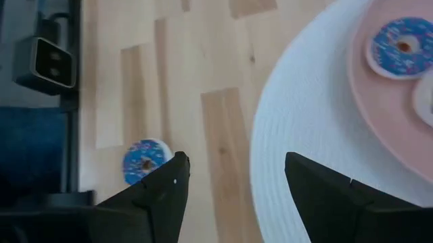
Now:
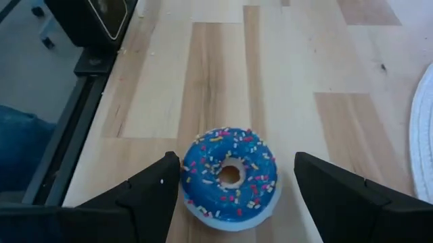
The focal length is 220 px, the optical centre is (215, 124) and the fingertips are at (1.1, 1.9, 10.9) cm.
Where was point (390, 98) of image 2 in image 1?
[252, 87]
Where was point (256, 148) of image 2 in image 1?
[155, 152]
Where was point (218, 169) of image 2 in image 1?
[141, 164]
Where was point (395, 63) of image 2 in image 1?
[262, 51]
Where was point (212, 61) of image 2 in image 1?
[136, 82]
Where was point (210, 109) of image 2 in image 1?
[138, 120]
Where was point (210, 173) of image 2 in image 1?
[135, 168]
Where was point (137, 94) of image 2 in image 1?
[96, 120]
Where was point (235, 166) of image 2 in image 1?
[150, 160]
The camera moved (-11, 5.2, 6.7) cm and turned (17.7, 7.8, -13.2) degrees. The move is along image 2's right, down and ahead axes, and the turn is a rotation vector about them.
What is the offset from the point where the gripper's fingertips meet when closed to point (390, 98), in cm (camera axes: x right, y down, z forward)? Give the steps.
Same point in image 1: (252, 87)
Lens distortion: small
With the camera's turn undone = (252, 87) rotated by (-17.7, -7.8, 13.2) degrees = (221, 161)
Shift in x = 221 - 390 = -169 px
Pixels from centre = 221 - 215 = 6 px
Depth = (focal length * move right - pixels from centre * move ahead) / shift = (220 * (-11) - 6 * 6.7) / (-169) = (-2420 - 40.2) / (-169) = -2460.2 / (-169) = 14.6 cm
Right of the camera ≈ 11.8 cm
Down from the camera ≈ -1.7 cm
Offset = (right, down, depth) - fingertips = (11.8, -1.7, 14.6) - (1.1, 1.9, 10.9) = (10.7, -3.6, 3.7) cm
Would the fingertips close on that exact spot? no
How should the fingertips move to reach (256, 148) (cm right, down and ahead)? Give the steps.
Same point in image 1: (155, 152)
Lens distortion: small
With the camera's turn undone = (155, 152) rotated by (-17.7, -7.8, 13.2) degrees = (101, 208)
Shift in x = 101 - 256 = -155 px
Pixels from centre = 101 - 215 = -114 px
Depth = (focal length * move right - pixels from centre * move ahead) / shift = (220 * (-11) - (-114) * 6.7) / (-155) = (-2420 - (-763.8)) / (-155) = -1656.2 / (-155) = 10.7 cm
Right of the camera = (x - centre x) * depth / focal length = (256 - 215) * 10.7 / 220 = 2.0 cm
Down from the camera = (y - centre y) * depth / focal length = (148 - 124) * 10.7 / 220 = 1.2 cm
Offset = (right, down, depth) - fingertips = (2.0, 1.2, 10.7) - (1.1, 1.9, 10.9) = (0.9, -0.7, -0.2) cm
Would the fingertips close on that exact spot? yes
